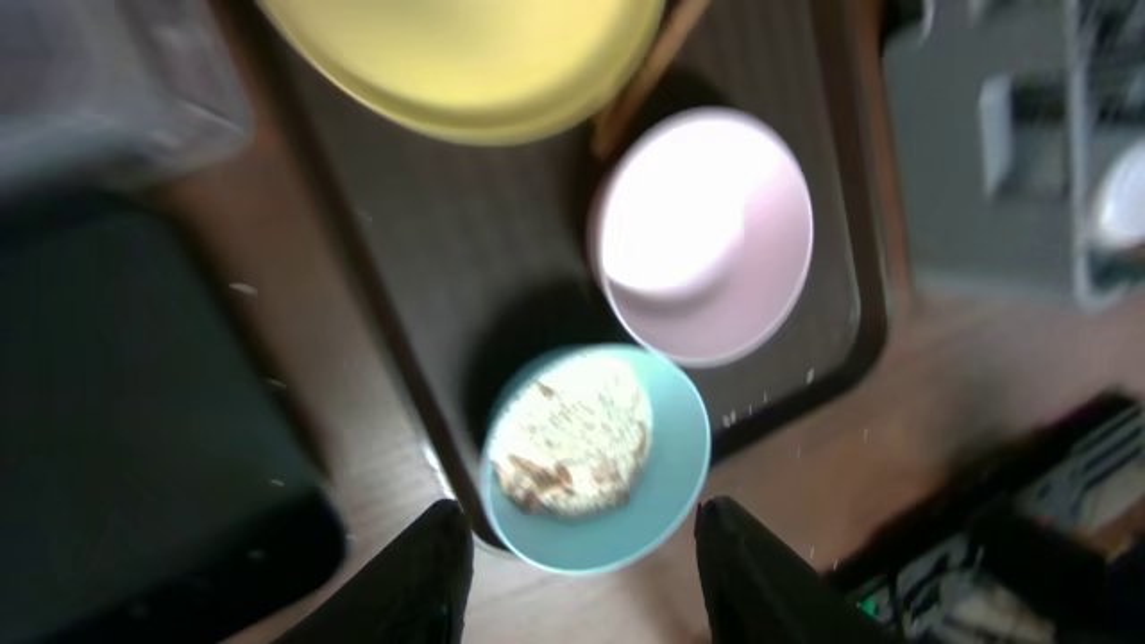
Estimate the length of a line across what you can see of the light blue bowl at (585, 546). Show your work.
True size ≈ 12.2 cm
Edge pixels: (594, 346), (594, 573)
Size in pixels = 573 − 346 = 227 px
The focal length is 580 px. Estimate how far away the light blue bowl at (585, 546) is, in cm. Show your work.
Distance from the camera = focal length × true size ÷ size in pixels = 580 × 12.2 ÷ 227 = 31.2 cm
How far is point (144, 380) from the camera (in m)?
0.250
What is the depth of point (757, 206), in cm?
31.5
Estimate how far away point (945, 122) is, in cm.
33.1
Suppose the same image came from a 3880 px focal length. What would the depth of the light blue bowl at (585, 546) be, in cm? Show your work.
Distance from the camera = focal length × true size ÷ size in pixels = 3880 × 12.2 ÷ 227 = 208.5 cm
